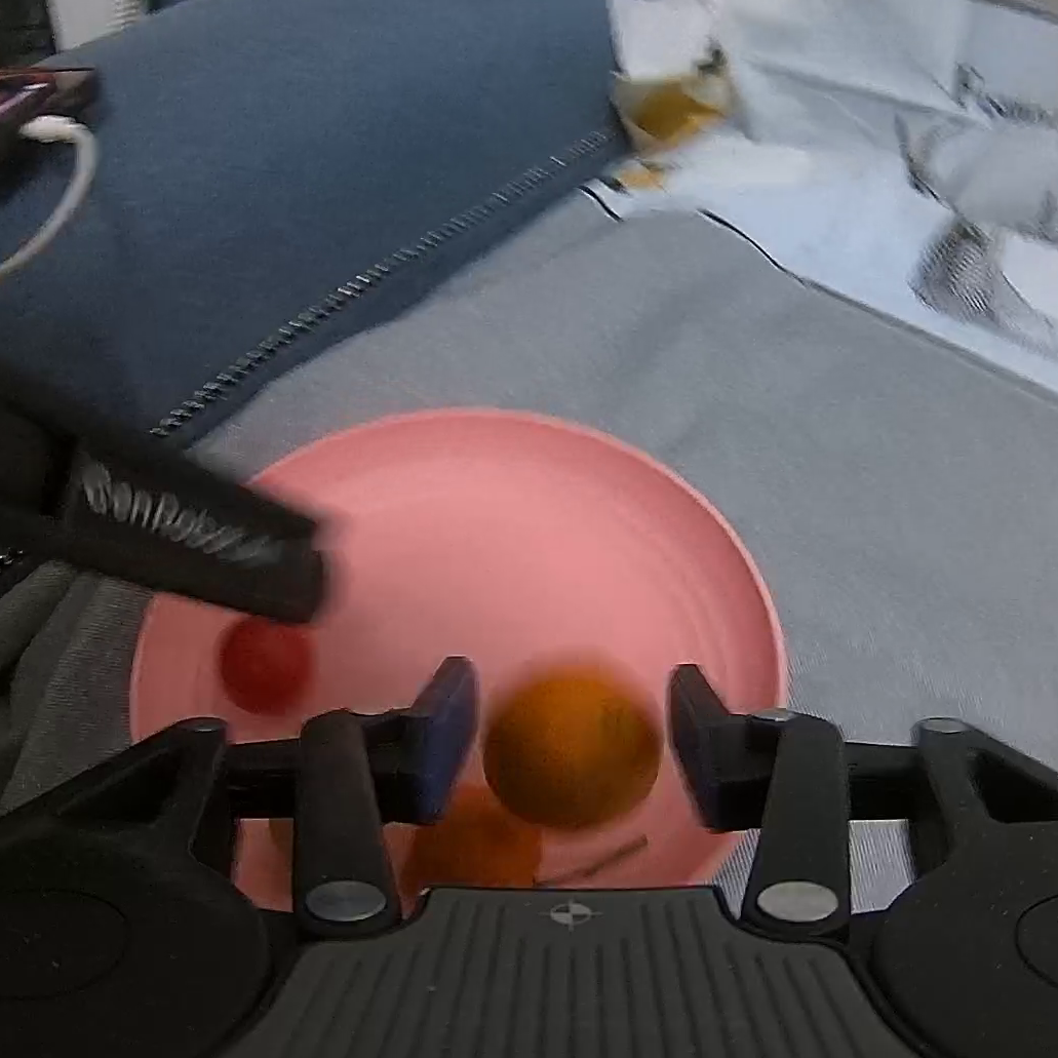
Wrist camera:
Question: Measuring each object's horizontal distance from the right edge of the image, which is closer, the tangerine @ (572, 749) or the red tomato @ (264, 661)?
a: the tangerine b: the red tomato
Answer: a: the tangerine

Question: If the red tomato @ (264, 661) were turned to face away from the tangerine @ (572, 749), which way would it face in the image, left or right?
a: left b: right
Answer: a: left

